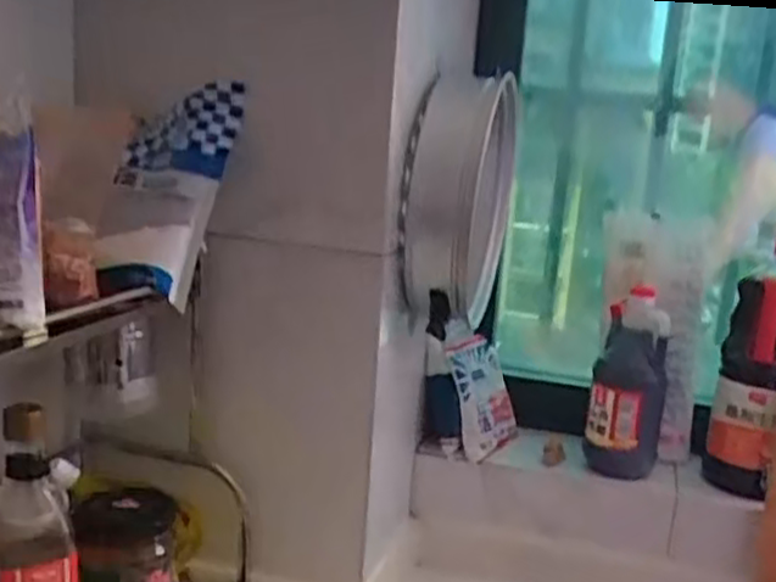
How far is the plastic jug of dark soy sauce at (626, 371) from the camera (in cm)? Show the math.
Edges: (642, 284), (615, 478)
Real size ≈ 22.1 cm
Size in the image = √((642 - 615)² + (478 - 284)²) = 196 px
Focal length ≈ 870 px
Distance = focal length × real size / size in the image = 870 × 22.1 / 196 = 98.1 cm
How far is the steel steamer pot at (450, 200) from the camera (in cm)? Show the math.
Edges: (499, 76), (471, 328)
Real size ≈ 26.5 cm
Size in the image = √((499 - 471)² + (328 - 76)²) = 254 px
Distance = focal length × real size / size in the image = 870 × 26.5 / 254 = 90.8 cm
